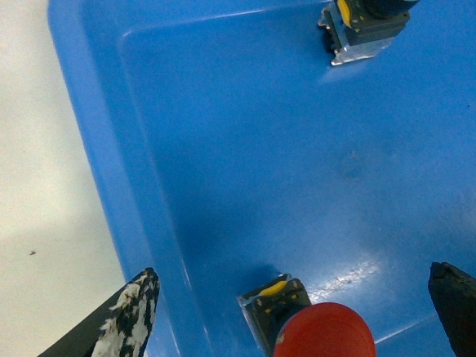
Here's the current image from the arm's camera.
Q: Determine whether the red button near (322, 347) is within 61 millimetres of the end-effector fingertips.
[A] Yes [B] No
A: A
